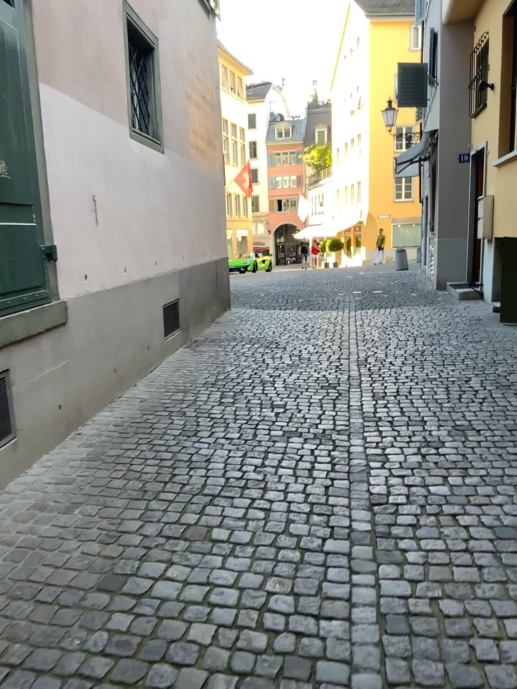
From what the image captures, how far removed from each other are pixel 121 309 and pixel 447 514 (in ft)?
10.3

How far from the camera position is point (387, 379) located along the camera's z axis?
4922 millimetres

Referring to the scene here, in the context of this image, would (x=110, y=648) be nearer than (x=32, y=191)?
Yes

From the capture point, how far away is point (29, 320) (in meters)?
3.19

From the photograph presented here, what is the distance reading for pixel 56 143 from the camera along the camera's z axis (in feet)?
11.8

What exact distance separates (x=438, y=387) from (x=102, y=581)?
3.24m

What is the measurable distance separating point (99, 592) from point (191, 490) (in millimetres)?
874

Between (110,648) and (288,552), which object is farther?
(288,552)

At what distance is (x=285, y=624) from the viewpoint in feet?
6.27

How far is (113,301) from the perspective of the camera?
4586 mm

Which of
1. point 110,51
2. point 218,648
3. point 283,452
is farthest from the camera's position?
point 110,51

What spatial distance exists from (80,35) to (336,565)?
3820mm

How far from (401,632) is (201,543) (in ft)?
2.91

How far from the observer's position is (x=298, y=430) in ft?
12.4

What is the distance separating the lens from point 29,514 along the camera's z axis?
265 centimetres

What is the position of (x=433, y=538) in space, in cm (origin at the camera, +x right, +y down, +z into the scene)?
(73, 84, 239)

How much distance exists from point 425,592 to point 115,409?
108 inches

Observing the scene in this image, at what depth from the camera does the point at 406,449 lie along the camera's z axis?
11.1ft

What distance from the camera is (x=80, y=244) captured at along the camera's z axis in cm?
397

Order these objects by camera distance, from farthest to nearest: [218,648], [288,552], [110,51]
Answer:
[110,51]
[288,552]
[218,648]

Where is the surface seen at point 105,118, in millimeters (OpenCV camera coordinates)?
(-1188, -1704, 4477)

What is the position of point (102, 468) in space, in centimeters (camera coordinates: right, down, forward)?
(-85, 72, 316)

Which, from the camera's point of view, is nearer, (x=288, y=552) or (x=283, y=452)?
(x=288, y=552)
